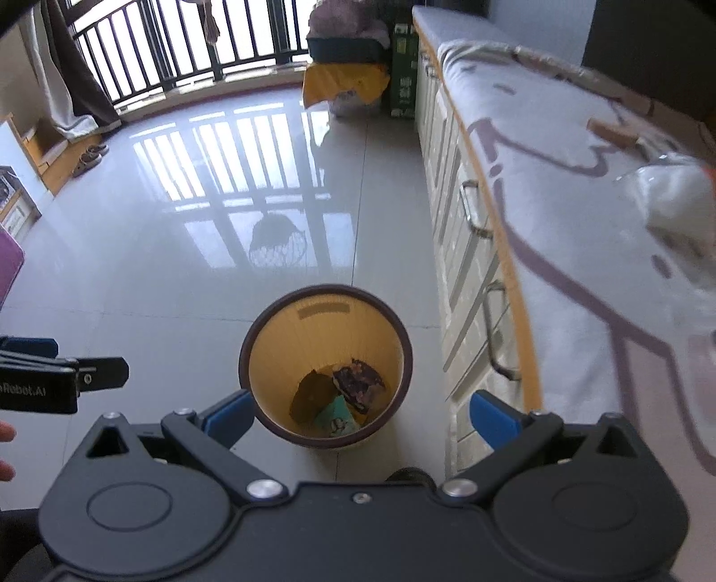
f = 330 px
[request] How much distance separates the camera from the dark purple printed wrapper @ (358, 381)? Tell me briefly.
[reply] Approximately 64 cm.
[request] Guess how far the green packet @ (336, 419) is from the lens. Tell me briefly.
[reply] 60 cm or so.
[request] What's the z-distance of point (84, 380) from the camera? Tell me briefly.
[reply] Roughly 13 cm from the viewpoint.
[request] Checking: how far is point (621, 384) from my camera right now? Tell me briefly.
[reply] I'd say 13 cm.
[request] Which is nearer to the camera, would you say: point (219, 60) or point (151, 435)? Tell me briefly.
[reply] point (151, 435)
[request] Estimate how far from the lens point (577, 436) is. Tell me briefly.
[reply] Depth: 7 cm.
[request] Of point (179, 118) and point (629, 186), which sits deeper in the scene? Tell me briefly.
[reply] I'd go with point (179, 118).
